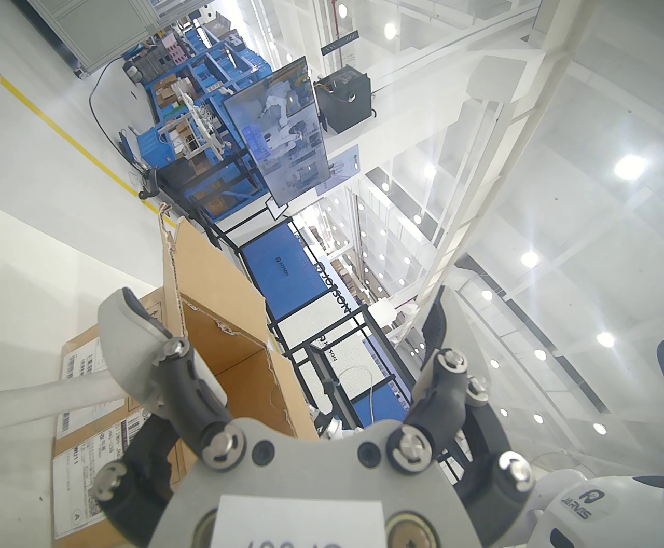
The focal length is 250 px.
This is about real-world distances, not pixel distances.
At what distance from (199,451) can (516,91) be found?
367.7 centimetres

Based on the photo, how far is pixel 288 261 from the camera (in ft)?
12.289

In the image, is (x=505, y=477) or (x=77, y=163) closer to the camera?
(x=505, y=477)

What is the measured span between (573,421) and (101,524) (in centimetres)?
790.4

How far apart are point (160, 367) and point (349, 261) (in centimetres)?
819.5

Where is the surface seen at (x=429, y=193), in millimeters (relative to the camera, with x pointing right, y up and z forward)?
(2405, 1833, 5261)

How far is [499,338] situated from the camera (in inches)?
228.86

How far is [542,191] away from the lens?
11.995 feet

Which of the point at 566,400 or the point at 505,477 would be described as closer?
the point at 505,477

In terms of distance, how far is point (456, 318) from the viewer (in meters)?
0.101

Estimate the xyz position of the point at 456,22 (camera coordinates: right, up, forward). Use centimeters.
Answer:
(207.9, 381.3, 335.5)

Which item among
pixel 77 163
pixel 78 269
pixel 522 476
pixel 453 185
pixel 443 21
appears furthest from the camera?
pixel 453 185

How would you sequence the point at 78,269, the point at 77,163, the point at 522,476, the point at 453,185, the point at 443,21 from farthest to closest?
1. the point at 453,185
2. the point at 443,21
3. the point at 77,163
4. the point at 78,269
5. the point at 522,476

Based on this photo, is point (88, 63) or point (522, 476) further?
point (88, 63)

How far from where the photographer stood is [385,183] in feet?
19.381

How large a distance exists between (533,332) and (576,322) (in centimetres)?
104.9

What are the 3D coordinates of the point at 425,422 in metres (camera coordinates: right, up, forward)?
(0.031, -0.041, 0.070)

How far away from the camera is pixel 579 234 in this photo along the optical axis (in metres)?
3.392

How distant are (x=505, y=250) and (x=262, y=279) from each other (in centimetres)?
462.9

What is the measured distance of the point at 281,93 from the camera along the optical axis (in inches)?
81.19

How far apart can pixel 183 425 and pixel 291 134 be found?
272.6 centimetres

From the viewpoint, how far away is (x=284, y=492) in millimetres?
56

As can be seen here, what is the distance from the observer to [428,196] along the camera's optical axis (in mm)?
5326
